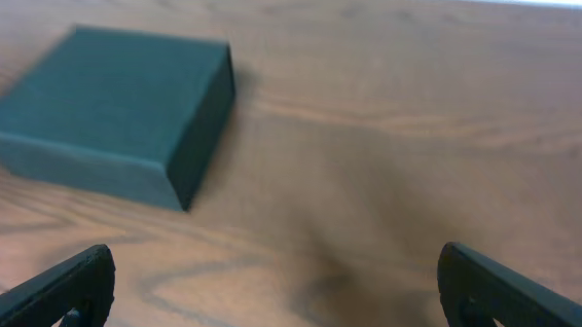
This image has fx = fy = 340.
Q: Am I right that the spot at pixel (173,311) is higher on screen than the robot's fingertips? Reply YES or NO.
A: NO.
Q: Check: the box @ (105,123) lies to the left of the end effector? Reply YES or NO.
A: YES.
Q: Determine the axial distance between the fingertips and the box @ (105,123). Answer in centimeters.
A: ~20.8 centimeters.
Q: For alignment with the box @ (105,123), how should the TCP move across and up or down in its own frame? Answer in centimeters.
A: Left by 15.0 centimeters, then down by 3.4 centimeters.
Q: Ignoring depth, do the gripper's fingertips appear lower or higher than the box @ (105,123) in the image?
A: Lower.
